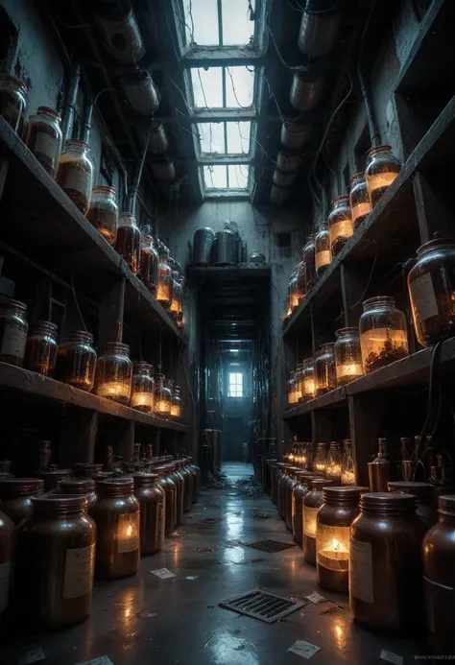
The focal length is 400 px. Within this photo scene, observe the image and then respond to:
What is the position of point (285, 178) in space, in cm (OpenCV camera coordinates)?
(109, -290, 749)

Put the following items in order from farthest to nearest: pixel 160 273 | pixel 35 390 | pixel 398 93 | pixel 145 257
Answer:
pixel 160 273
pixel 145 257
pixel 398 93
pixel 35 390

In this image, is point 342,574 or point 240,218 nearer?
point 342,574

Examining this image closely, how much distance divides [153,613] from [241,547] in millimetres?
1661

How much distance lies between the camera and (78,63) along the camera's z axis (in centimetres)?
485

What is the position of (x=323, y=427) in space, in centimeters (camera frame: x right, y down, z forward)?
(106, 106, 445)

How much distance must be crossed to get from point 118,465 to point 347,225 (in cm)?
304

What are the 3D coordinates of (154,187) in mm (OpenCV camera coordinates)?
(-1481, -2922, 8039)

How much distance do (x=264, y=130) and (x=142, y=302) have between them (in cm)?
398

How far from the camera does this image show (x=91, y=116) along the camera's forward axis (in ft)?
17.6

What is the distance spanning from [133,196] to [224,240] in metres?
2.30

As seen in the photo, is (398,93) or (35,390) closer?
(35,390)

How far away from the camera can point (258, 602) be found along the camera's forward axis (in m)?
2.09

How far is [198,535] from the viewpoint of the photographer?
3910 mm

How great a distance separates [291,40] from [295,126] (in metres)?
1.16

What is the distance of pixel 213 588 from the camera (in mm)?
2312

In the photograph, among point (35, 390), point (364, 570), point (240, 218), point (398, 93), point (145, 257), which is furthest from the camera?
point (240, 218)

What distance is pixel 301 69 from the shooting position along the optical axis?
5203 millimetres

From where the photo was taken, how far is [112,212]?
11.8 feet

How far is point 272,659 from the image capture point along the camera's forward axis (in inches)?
58.6

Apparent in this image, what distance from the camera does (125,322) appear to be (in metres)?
5.60

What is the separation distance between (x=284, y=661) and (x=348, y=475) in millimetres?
1830
